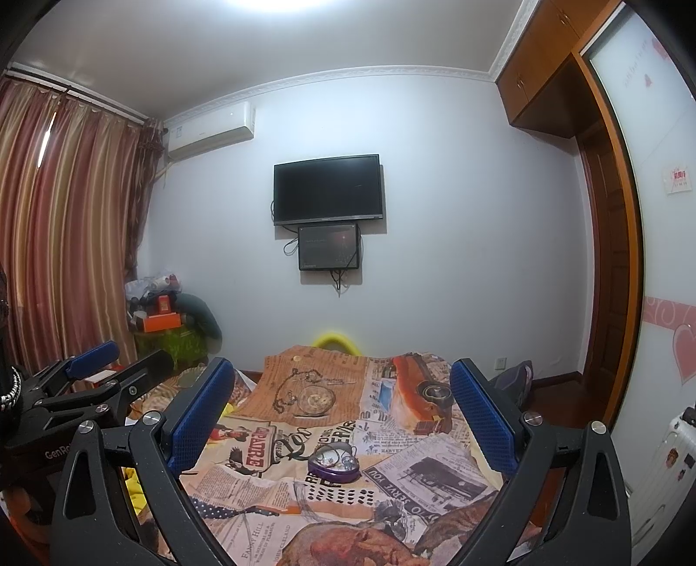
The point at (x=454, y=285) has a depth from the camera of 1.7 m.
The estimated distance from the point at (x=503, y=226) to the point at (x=368, y=509) is 1.8 m.
In camera coordinates, the point at (x=389, y=377) has a depth of 1.0 m.
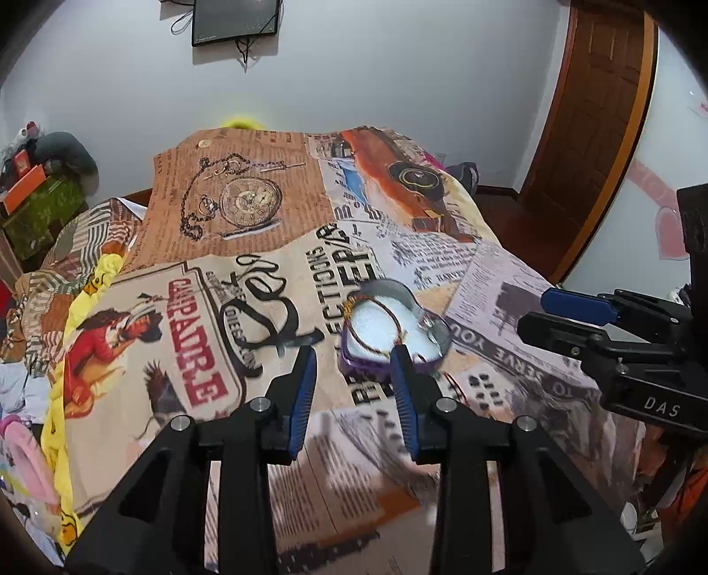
The point at (x=446, y=226) has a depth from the camera of 0.6 m.
The estimated distance from the point at (x=533, y=203) to the point at (x=128, y=262) is 2.3 m.
In camera coordinates, the point at (x=533, y=228) has a depth of 1.7 m.
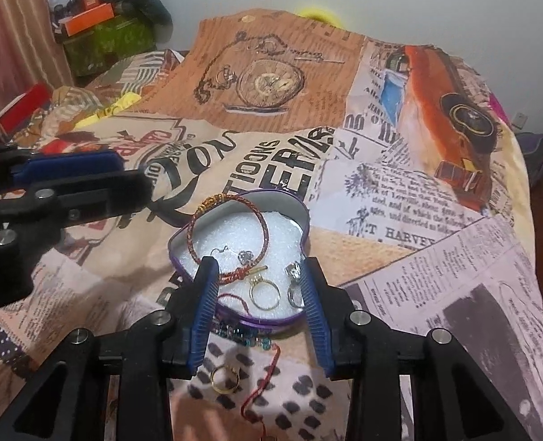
The point at (x=233, y=139) has a depth from the camera of 0.3 m.
The estimated distance from the point at (x=283, y=295) to the point at (x=230, y=117) is 0.4 m.
In camera coordinates, the point at (x=322, y=56) has a depth of 0.5 m.
